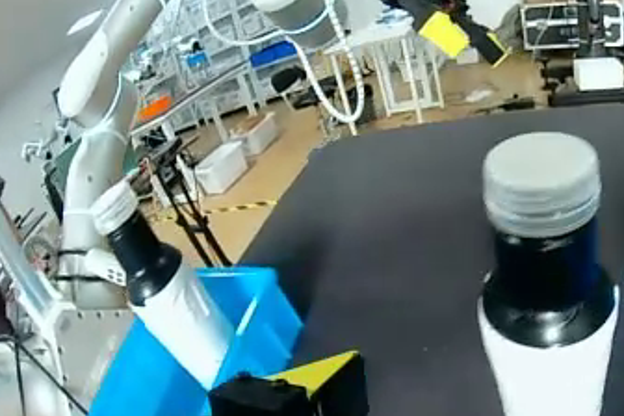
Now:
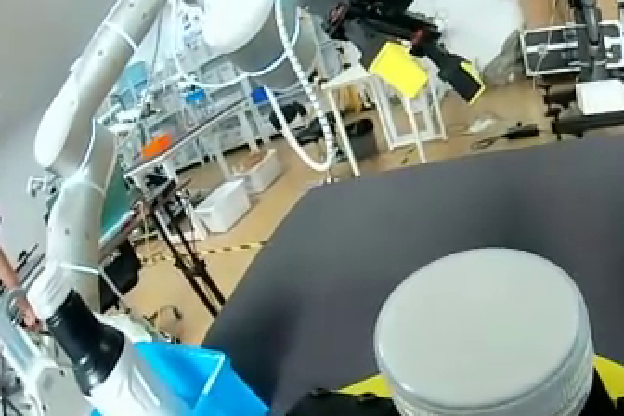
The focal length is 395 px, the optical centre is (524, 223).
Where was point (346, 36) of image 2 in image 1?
[399, 3]
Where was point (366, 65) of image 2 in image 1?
[417, 29]
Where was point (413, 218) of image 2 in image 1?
[431, 167]
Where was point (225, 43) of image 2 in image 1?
[270, 2]
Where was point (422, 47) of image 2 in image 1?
[453, 17]
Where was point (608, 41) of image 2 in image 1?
[607, 20]
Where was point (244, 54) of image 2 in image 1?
[284, 14]
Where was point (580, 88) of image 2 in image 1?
[577, 64]
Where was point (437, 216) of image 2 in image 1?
[453, 166]
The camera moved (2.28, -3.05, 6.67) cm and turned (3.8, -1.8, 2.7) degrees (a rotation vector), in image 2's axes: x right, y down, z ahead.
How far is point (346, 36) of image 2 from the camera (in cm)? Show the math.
Same point in image 1: (399, 3)
Lens distortion: too large to triangulate
Depth: about 25.2 cm
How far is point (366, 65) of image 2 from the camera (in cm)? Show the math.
Same point in image 1: (417, 29)
Lens distortion: too large to triangulate
Depth: about 24.5 cm
